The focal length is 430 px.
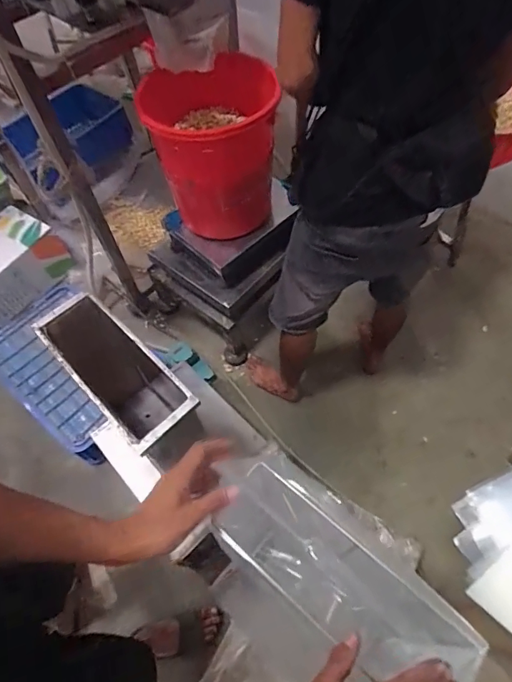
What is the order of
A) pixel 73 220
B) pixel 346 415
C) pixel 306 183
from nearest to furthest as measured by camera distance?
pixel 306 183, pixel 346 415, pixel 73 220

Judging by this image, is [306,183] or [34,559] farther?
[306,183]

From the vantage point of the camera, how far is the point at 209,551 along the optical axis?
1.35 meters

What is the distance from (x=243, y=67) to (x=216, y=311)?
739mm

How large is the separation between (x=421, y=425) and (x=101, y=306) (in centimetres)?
116.6

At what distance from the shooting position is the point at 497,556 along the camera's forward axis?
617mm

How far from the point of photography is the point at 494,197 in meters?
1.82

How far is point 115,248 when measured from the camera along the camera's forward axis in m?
1.85

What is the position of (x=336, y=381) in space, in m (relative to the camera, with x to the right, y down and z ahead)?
(0.315, 0.155, 1.665)

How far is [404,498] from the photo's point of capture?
4.518 ft

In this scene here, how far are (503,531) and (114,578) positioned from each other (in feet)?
3.82

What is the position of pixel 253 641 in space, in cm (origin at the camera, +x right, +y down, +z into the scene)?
(-0.5, 74.4, 107.3)

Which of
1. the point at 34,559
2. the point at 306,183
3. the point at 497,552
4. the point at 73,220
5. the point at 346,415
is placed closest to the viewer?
the point at 34,559

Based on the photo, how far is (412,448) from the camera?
149.4 cm

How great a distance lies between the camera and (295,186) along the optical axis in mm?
940

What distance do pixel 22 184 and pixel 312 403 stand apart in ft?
5.97

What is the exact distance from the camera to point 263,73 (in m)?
1.18

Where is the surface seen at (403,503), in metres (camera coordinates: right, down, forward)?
(0.467, 0.513, 1.360)

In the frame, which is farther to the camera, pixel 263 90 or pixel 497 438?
pixel 497 438

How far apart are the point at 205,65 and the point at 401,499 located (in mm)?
1347

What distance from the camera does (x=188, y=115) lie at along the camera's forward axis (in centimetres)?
126.4

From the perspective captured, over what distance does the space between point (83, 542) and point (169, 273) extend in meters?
1.23

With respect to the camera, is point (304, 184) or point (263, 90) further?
point (263, 90)
